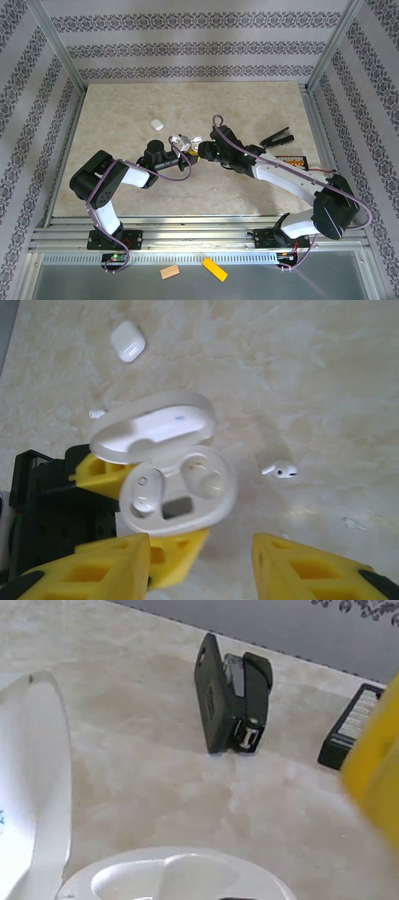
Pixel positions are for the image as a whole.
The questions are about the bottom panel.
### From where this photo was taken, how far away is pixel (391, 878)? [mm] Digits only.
305

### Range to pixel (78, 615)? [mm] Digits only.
605

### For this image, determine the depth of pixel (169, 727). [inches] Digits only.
16.4

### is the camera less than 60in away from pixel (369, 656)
yes

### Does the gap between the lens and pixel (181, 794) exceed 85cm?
no

